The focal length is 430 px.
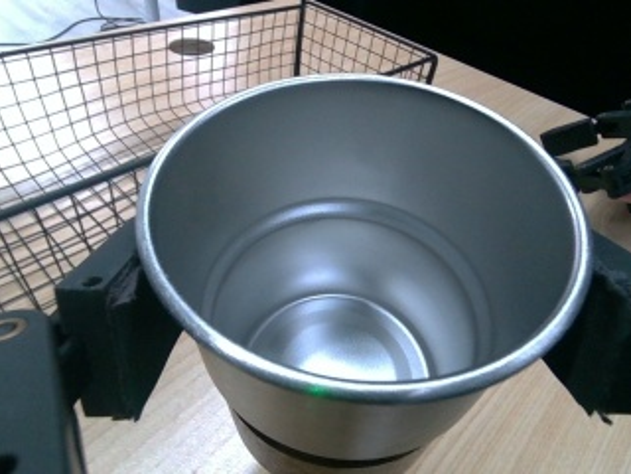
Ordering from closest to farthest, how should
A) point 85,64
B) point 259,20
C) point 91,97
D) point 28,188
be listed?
point 28,188, point 91,97, point 85,64, point 259,20

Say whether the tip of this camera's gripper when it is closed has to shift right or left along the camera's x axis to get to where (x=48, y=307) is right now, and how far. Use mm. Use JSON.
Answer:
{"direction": "left", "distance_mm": 148}

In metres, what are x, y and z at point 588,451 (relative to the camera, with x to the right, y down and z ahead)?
(0.125, 0.098, 0.192)

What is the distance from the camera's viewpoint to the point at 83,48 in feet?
1.475

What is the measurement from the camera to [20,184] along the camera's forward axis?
28.5cm

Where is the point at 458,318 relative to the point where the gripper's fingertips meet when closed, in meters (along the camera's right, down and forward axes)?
(0.027, 0.016, 0.003)

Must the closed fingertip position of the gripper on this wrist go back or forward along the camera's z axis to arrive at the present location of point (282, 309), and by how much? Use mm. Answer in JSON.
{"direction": "forward", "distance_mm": 26}

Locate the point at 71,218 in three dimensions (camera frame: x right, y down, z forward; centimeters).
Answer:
(-15.3, -1.2, 26.8)

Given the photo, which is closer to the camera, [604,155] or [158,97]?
[604,155]

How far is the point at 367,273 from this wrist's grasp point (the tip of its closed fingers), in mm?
26

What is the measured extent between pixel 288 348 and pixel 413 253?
47 mm

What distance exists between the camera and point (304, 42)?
51.3cm

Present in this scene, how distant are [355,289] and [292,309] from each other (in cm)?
2.2

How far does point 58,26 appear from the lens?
1.987m

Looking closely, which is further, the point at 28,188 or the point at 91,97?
the point at 91,97

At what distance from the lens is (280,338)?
0.130 m

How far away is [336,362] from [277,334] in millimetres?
20

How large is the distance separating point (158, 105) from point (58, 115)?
0.258 ft

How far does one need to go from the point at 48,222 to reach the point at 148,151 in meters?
0.092

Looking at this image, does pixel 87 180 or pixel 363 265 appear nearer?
pixel 363 265

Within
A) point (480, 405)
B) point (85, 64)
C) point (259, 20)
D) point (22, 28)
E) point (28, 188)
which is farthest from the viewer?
point (22, 28)

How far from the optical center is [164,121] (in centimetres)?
35.7

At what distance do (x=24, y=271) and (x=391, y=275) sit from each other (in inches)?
8.21

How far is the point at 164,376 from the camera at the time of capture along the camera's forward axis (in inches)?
7.84

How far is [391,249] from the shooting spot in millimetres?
132

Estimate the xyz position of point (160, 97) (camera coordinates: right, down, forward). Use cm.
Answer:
(-13.9, -12.5, 38.5)

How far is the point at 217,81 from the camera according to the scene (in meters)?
0.415
